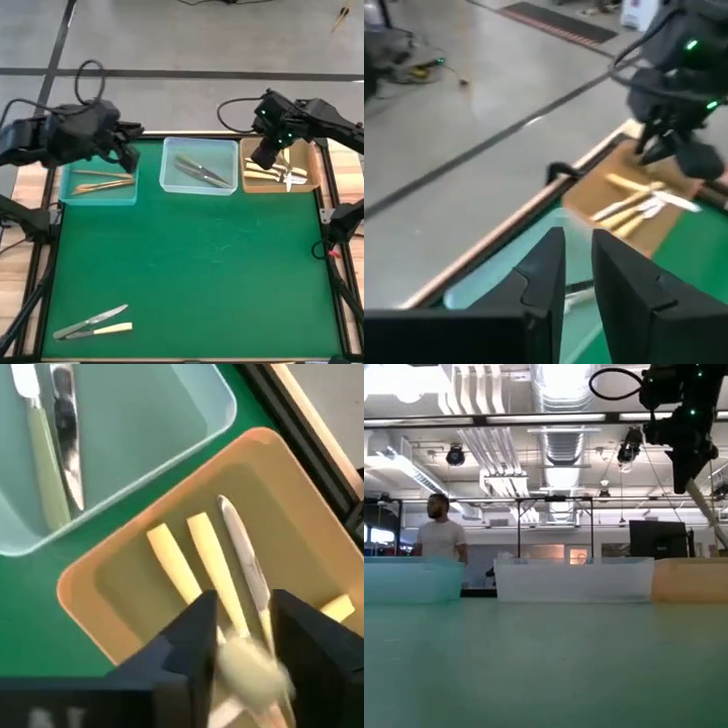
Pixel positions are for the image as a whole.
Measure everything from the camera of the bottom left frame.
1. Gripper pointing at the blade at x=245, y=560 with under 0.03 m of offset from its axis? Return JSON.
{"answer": false}
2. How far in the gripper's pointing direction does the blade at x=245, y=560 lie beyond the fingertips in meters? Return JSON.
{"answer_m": 0.180}
